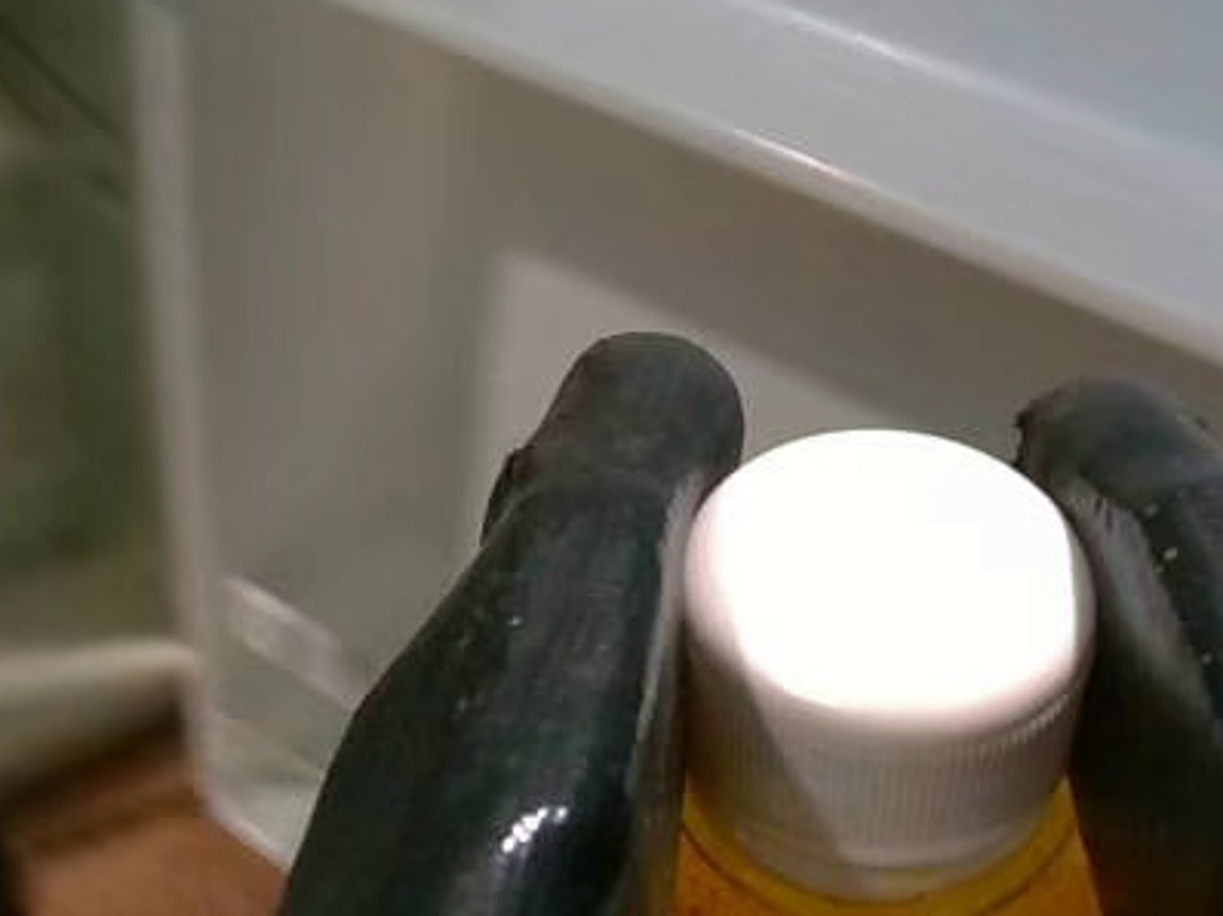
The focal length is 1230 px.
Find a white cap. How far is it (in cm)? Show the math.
Position in the image: (889, 588)
Edge pixels: (888, 431), (888, 896)
Size in pixels = 896 − 431 = 465 px
Physical size ≈ 3.1 cm
Depth = focal length × physical size ÷ size in pixels = 1230 × 3.1 ÷ 465 = 8.2 cm
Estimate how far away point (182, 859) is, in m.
0.528
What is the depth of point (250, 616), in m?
0.385
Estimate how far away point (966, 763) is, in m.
0.071
